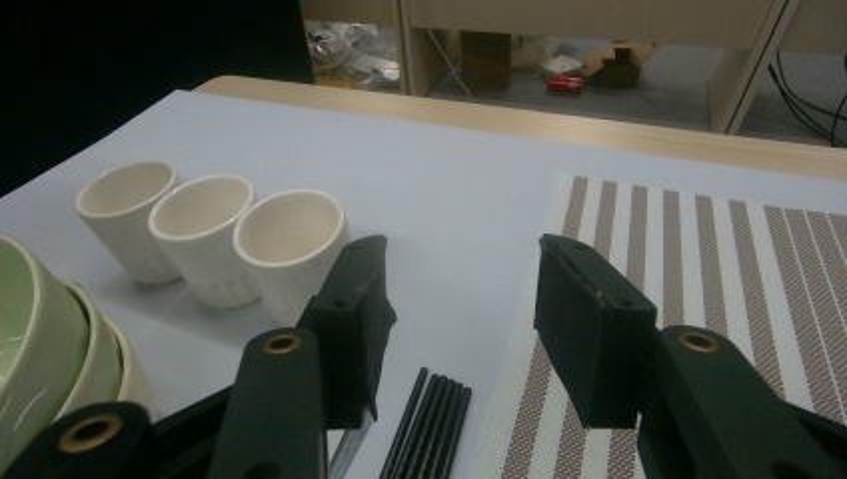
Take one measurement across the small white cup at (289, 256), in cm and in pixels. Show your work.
Real size ≈ 5.5 cm
Opposite edges: (253, 276), (344, 227)
Size in the image = √((344 − 253)² + (276 − 227)²) = 103 px
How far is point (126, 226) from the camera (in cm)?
27.0
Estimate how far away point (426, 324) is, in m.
0.268
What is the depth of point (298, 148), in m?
0.432
